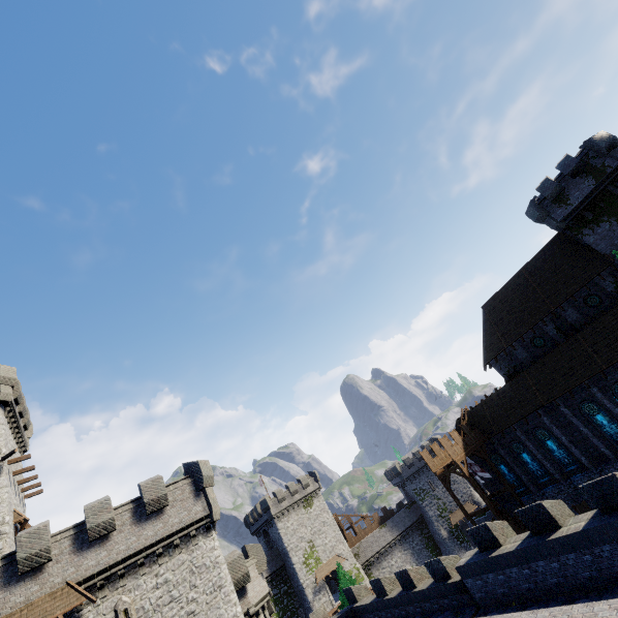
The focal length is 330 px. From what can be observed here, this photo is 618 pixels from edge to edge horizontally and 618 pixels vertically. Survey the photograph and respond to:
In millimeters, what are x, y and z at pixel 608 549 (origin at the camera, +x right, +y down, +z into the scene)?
(9847, 7912, 11032)

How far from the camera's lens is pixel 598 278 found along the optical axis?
95.3 feet

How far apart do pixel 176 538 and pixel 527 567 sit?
18698 millimetres

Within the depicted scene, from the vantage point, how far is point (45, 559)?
57.1 ft

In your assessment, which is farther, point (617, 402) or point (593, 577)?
point (617, 402)

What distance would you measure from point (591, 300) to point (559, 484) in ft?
56.3

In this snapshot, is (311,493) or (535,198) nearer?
(535,198)

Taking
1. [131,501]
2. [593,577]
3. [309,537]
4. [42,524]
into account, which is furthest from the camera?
[309,537]

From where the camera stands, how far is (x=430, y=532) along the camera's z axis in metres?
60.2

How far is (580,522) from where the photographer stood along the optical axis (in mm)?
12093

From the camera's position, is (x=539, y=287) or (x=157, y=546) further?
(x=539, y=287)

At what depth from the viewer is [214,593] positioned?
64.4ft

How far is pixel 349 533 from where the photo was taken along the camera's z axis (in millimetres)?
58108

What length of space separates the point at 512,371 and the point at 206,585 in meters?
33.6

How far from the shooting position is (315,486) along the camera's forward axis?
5862 centimetres

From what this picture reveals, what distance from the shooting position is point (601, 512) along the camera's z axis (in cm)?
1154

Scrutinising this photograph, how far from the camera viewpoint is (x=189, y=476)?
75.5 feet

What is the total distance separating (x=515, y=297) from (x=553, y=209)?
968 cm

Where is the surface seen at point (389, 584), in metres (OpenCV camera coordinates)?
(4.99, 17.19, 20.84)

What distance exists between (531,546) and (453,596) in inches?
248

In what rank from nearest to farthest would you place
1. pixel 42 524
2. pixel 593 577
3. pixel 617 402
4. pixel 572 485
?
1. pixel 593 577
2. pixel 42 524
3. pixel 617 402
4. pixel 572 485

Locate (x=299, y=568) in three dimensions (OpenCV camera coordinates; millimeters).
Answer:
(-1491, 38778, 49702)

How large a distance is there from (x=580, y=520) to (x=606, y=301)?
80.9 ft
